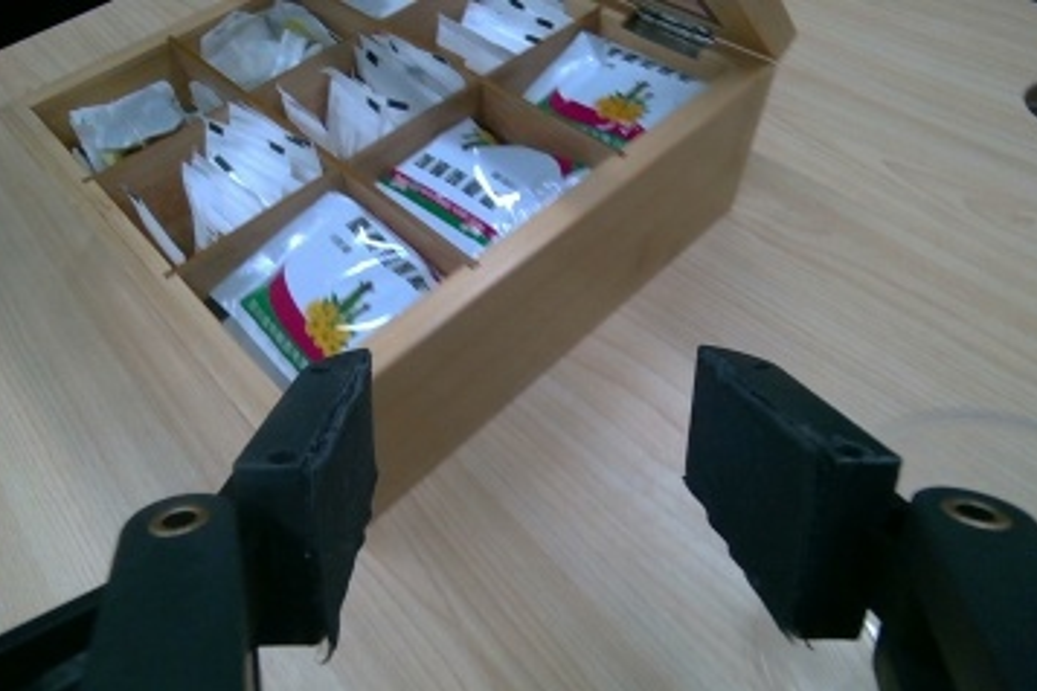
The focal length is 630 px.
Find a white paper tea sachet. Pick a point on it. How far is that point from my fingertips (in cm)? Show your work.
Where the fingertips would meet: at (528, 385), depth: about 11.2 cm
White paper tea sachet: at (332, 280), depth: about 20.1 cm
Forward = object depth - fingertip depth = 20.1 - 11.2 = 8.9 cm
Right of the fingertips: about -5.5 cm
Down from the fingertips: about -2.8 cm
Distance = sqrt(forward^2 + right^2 + down^2) = sqrt(8.9^2 + (-5.5)^2 + (-2.8)^2) = 10.8 cm
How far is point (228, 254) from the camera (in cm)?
21.2
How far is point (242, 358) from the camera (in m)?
0.179
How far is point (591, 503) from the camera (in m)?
0.223
